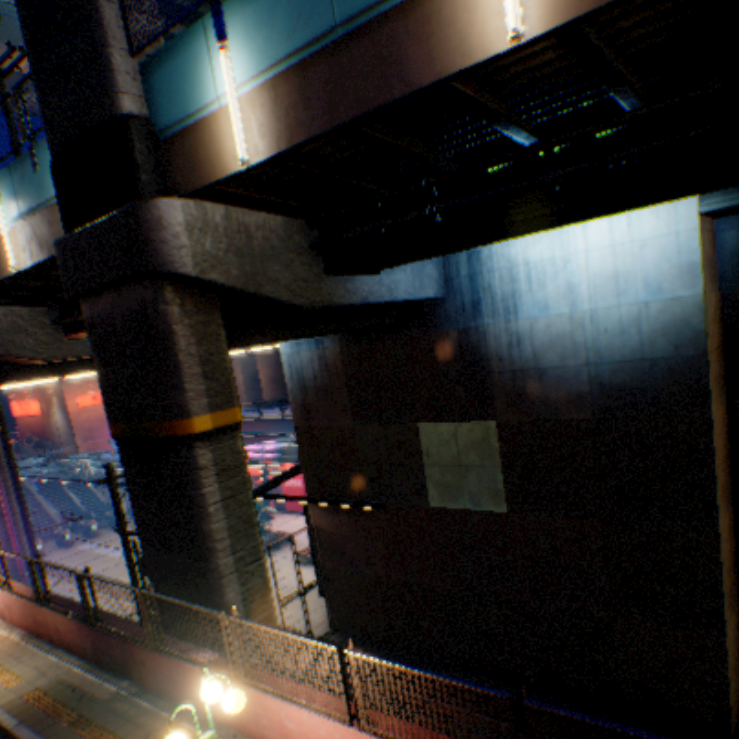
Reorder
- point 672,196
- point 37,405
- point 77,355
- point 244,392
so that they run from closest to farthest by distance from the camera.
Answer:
point 672,196, point 77,355, point 37,405, point 244,392

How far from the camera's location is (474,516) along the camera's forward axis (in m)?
19.1

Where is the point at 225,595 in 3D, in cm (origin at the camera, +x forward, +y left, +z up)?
(1222, 305, -485)

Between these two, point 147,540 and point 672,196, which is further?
point 147,540

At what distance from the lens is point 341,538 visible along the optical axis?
2325 centimetres

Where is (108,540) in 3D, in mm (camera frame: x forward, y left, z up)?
(43902, 19563, -13032)

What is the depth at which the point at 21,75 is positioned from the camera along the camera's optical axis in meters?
38.1

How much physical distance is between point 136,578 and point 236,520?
16.1 ft

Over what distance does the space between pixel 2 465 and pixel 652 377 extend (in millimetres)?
22085

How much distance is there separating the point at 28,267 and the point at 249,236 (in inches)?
301

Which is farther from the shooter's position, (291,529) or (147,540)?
(291,529)

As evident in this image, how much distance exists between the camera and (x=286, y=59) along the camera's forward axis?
381 inches

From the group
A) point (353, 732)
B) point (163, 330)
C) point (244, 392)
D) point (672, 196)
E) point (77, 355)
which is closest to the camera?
point (353, 732)

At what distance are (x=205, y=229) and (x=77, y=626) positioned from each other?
9.10 m

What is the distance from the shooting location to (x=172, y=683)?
34.5ft

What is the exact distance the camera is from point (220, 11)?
1036 cm

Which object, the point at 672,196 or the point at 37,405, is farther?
the point at 37,405

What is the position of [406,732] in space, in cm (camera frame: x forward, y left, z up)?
(685, -47, -452)

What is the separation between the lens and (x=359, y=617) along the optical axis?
23.3m

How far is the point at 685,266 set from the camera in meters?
14.3

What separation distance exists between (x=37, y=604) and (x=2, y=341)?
36.9 ft

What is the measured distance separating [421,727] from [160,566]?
826 centimetres

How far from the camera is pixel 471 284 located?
710 inches
